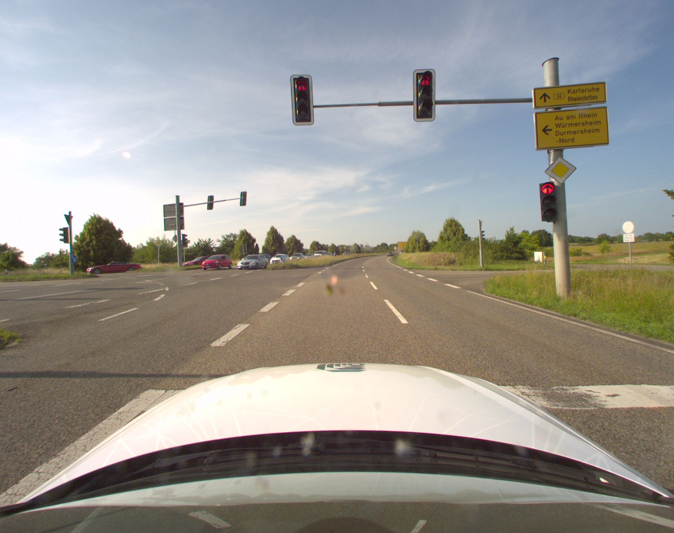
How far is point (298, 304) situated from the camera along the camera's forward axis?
354 inches

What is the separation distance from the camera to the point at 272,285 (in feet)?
47.4

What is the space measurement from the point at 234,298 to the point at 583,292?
11.3 meters

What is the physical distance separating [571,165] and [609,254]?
2266 inches

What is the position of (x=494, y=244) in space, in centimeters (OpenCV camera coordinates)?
(1627, -229, 3011)

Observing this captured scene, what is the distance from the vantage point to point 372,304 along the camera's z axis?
8694mm

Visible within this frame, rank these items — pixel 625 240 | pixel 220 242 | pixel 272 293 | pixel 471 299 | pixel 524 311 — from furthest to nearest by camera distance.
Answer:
1. pixel 220 242
2. pixel 625 240
3. pixel 272 293
4. pixel 471 299
5. pixel 524 311

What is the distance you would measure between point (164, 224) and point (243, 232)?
38756 mm

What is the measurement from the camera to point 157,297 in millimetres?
10859

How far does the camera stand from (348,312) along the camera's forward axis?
297 inches

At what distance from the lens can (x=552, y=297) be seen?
841 centimetres

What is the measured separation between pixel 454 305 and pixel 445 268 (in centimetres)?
1872

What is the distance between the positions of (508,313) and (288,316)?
5.44m

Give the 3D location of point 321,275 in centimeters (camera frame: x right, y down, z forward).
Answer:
(-104, 57, 2057)

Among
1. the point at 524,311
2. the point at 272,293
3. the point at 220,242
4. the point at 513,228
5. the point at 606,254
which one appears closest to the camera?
the point at 524,311

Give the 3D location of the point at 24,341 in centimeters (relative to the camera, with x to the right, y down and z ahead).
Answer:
(-564, 132, 537)

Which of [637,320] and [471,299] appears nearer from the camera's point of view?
[637,320]

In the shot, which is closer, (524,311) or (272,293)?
(524,311)

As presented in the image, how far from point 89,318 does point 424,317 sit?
7.95 metres

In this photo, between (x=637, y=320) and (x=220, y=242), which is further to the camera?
(x=220, y=242)

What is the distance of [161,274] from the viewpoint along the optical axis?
2327 centimetres

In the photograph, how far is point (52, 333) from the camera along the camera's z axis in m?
5.81

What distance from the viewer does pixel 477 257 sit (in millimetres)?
28888
